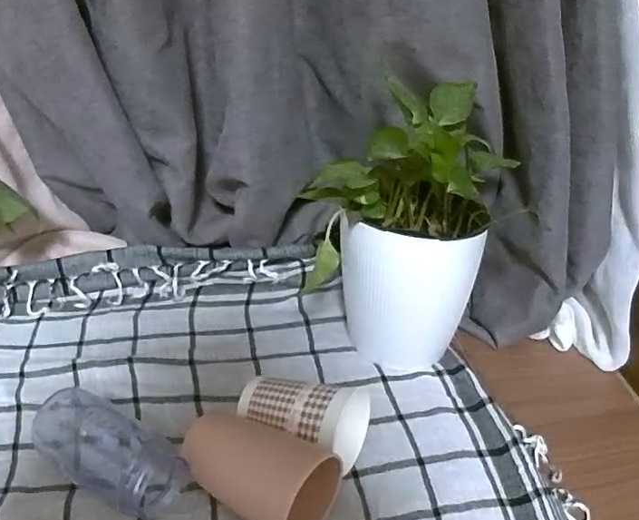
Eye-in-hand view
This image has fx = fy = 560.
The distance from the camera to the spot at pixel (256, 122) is 540 mm.
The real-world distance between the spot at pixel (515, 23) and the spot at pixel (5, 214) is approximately 535 mm.
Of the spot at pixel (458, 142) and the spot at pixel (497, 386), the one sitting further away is the spot at pixel (497, 386).
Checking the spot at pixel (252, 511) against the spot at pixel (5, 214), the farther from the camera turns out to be the spot at pixel (5, 214).
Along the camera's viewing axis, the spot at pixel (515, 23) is 475 mm out.
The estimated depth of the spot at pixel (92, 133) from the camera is 539 mm.
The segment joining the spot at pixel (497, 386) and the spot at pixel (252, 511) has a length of 306 mm.
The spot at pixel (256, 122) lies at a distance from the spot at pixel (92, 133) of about 168 mm.
